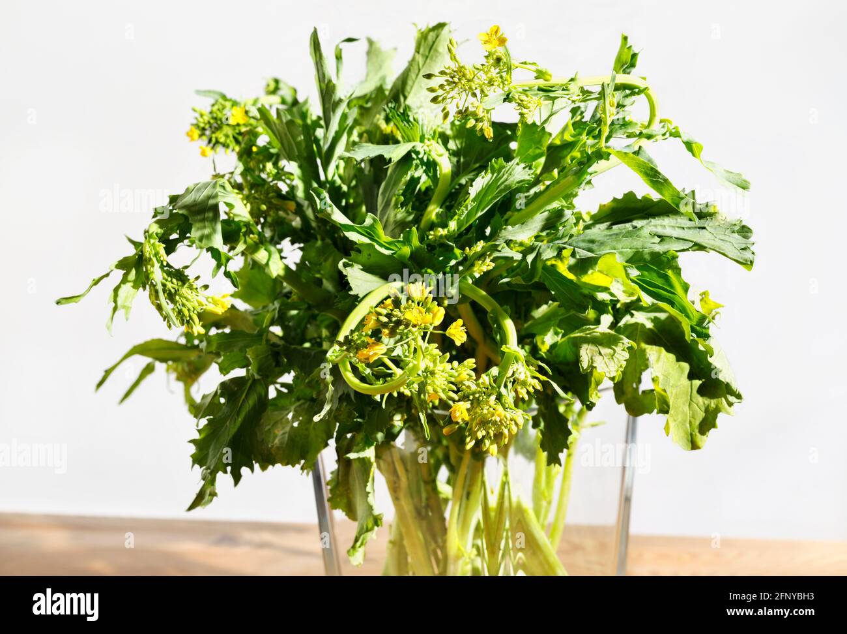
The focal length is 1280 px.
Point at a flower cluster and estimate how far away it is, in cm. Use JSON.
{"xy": [480, 85], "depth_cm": 55.5}
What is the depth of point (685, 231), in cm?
58.8
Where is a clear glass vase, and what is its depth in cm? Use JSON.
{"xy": [505, 506], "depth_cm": 68.5}
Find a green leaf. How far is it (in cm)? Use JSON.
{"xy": [662, 234], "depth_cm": 59.3}
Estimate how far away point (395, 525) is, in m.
0.695
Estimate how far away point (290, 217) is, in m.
0.666
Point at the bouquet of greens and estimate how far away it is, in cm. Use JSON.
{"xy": [434, 288], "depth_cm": 58.7}
